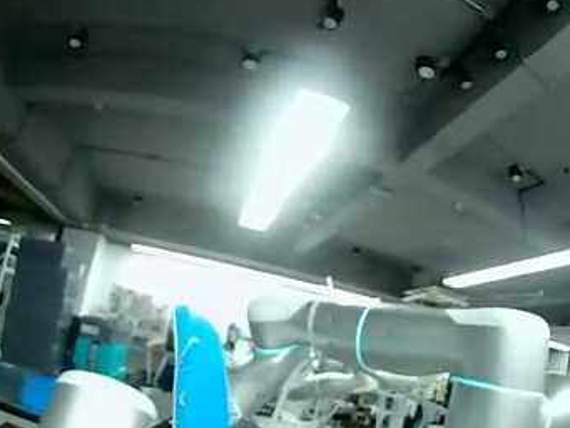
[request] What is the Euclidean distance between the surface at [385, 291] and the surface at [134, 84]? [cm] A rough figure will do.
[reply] roughly 388 cm
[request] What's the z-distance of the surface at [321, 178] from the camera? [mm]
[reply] roughly 3204 mm
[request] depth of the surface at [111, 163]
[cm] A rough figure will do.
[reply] roughly 347 cm
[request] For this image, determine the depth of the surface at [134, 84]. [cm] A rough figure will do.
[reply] roughly 243 cm
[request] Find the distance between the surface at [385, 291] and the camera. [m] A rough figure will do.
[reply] roughly 4.62 m
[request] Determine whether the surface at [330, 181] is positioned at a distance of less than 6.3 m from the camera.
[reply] yes
